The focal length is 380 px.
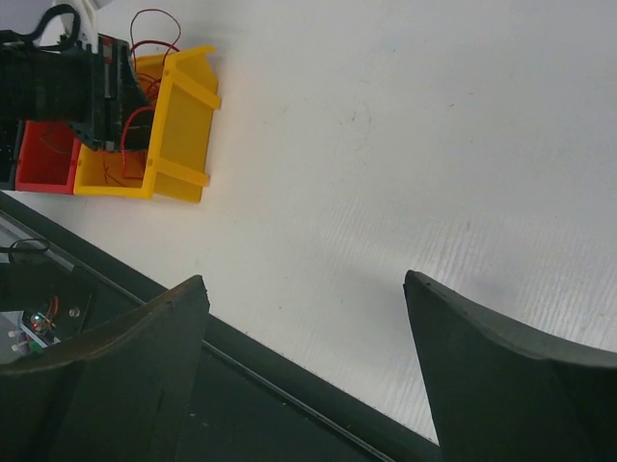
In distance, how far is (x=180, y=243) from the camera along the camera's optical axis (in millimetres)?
427

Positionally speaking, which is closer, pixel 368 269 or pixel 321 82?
pixel 368 269

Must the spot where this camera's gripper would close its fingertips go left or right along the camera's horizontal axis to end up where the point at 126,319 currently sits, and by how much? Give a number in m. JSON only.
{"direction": "left", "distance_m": 0.047}

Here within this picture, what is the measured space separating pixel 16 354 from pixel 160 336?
595 millimetres

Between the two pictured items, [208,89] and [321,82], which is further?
[208,89]

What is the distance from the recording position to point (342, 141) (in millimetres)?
350

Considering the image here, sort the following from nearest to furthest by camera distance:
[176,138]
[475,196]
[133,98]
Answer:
[475,196]
[133,98]
[176,138]

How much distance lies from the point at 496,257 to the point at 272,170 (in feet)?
0.724

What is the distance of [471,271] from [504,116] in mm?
123

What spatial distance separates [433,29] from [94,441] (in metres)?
0.366

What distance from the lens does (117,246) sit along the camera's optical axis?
47.5cm

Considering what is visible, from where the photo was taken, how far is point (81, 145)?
0.406 metres

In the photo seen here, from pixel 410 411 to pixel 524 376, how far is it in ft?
0.852

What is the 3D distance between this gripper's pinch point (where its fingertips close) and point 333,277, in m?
0.192

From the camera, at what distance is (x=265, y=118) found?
39.3 centimetres

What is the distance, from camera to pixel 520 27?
293 millimetres

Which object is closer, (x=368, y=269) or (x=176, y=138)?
(x=368, y=269)

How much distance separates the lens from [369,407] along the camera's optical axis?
0.314 m

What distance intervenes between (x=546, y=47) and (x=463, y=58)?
0.193 feet

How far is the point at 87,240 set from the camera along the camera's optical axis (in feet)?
1.652

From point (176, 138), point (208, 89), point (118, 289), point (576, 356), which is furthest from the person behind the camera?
point (118, 289)

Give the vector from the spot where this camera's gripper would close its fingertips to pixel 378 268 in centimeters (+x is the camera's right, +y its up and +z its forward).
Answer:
(6.0, -1.0, 17.2)

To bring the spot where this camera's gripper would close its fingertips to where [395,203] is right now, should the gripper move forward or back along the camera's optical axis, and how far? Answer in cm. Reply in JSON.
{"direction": "forward", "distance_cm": 17.1}

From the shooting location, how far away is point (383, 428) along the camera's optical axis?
307 millimetres

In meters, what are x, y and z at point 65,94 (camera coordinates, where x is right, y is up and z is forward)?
(-0.204, 0.118, 0.310)

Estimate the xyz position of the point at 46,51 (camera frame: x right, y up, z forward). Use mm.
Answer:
(-218, 153, 308)

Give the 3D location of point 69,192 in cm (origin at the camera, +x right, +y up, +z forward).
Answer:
(-26.0, 4.7, 40.5)
